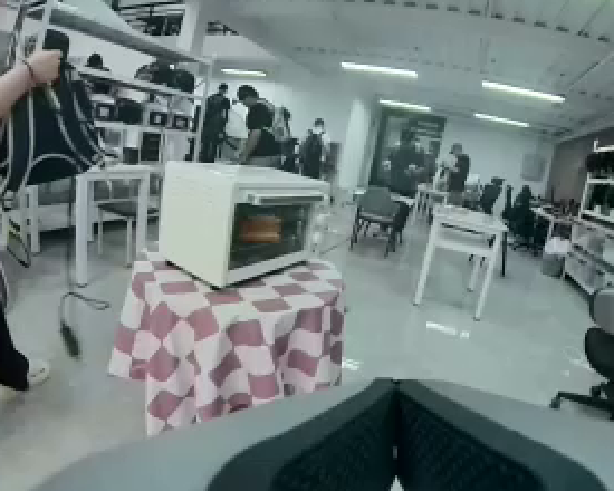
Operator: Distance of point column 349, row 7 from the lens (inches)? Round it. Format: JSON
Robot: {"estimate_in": 135}
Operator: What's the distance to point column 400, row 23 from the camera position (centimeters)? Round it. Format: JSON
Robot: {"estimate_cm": 332}
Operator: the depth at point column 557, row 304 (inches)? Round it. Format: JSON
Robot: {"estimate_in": 108}
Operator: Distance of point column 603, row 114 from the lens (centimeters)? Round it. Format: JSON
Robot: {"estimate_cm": 345}
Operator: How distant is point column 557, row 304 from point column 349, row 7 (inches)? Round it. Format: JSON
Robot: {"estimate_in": 160}
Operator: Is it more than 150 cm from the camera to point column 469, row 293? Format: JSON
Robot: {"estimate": true}
